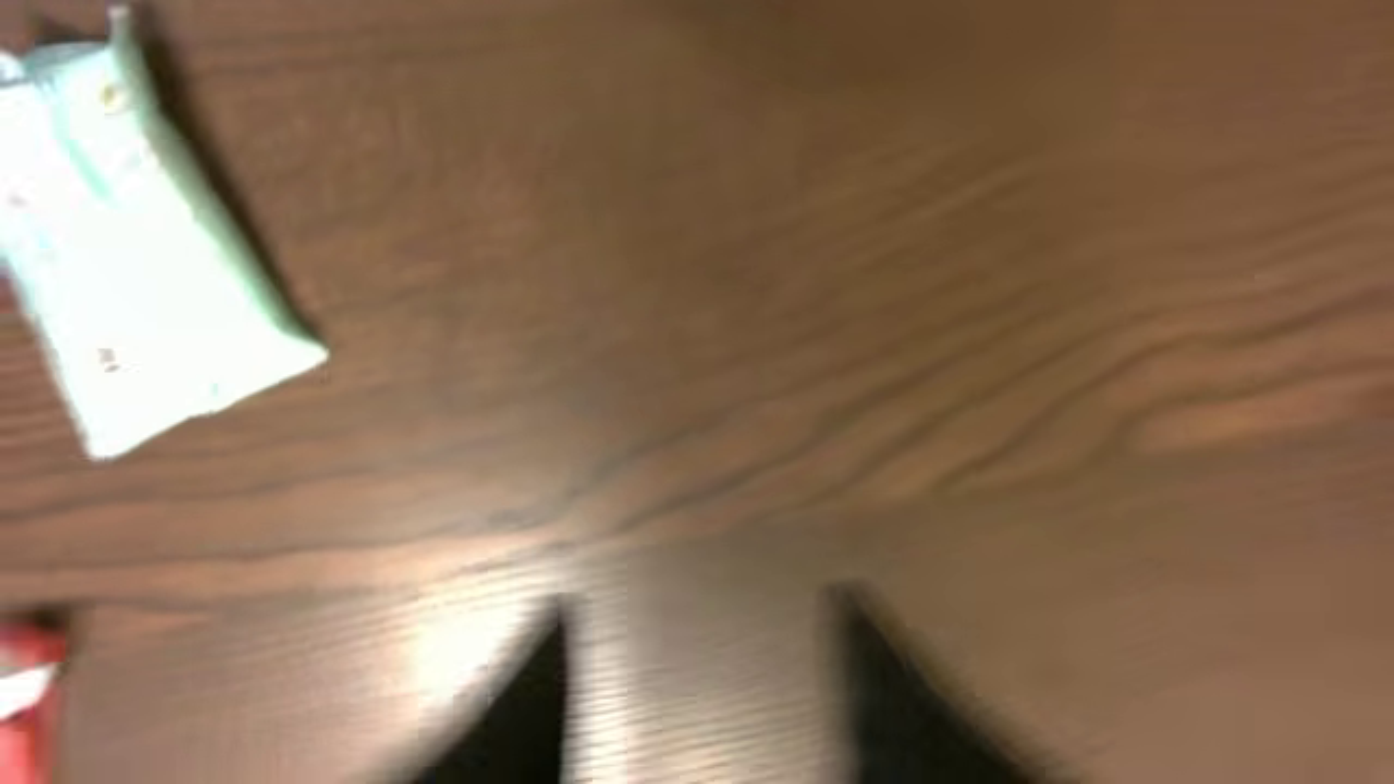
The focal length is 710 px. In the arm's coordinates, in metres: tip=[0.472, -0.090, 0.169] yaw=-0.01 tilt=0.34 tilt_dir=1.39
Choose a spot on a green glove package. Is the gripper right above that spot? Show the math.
Green glove package: pixel (170, 334)
Going straight down, the gripper lands at: (664, 437)
Error right in the image ≈ -0.177 m
Error up in the image ≈ 0.039 m
Image right, in the arm's axes = (cos(yaw), sin(yaw)) = (cos(-0.01), sin(-0.01)) = (1.000, -0.010)
Image up, in the arm's axes = (-sin(yaw), cos(yaw)) = (0.010, 1.000)
Move = error right · image right + error up · image up = -0.177 · (1.000, -0.010) + 0.039 · (0.010, 1.000) = (-0.177, 0.041) m
New position = tip + move = (0.472, -0.090) + (-0.177, 0.041) = (0.295, -0.049) m
Distance to move = √((-0.177)² + 0.041²) = 0.182 m
Lined up (within 0.02 m)? 0.182 ≥ 0.02, so no
